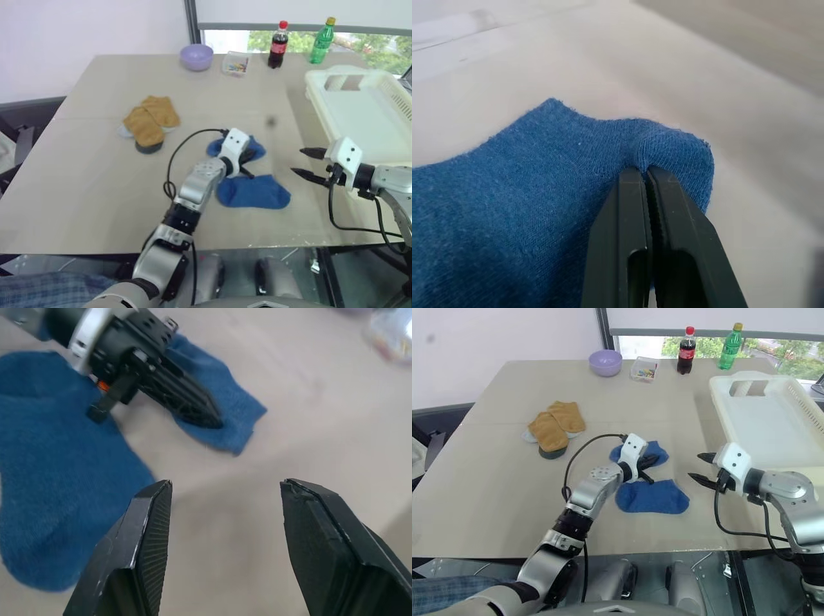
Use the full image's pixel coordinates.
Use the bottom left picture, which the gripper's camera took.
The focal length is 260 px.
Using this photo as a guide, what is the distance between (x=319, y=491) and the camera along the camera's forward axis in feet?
0.257

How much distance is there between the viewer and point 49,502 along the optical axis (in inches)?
5.56

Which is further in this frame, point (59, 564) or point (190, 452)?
point (190, 452)

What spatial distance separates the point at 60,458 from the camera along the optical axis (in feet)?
0.520

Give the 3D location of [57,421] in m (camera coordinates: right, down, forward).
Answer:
(-0.100, -0.028, 0.172)

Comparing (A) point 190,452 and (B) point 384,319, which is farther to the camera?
(B) point 384,319

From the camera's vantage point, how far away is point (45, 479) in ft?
0.485

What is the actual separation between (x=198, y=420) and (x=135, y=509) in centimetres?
14.1

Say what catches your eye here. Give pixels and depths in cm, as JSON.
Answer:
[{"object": "held sock", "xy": [226, 416], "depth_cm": 22.1}]

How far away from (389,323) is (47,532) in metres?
0.549

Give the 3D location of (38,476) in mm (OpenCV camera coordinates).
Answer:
(-97, 8, 147)

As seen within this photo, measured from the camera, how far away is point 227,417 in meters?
0.221

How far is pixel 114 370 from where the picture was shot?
0.579ft

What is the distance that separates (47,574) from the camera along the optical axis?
0.128 m

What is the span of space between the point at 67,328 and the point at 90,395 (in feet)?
0.154

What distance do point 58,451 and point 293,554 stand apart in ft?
0.491

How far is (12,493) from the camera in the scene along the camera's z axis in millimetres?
139

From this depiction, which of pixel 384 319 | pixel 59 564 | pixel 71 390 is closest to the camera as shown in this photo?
pixel 59 564
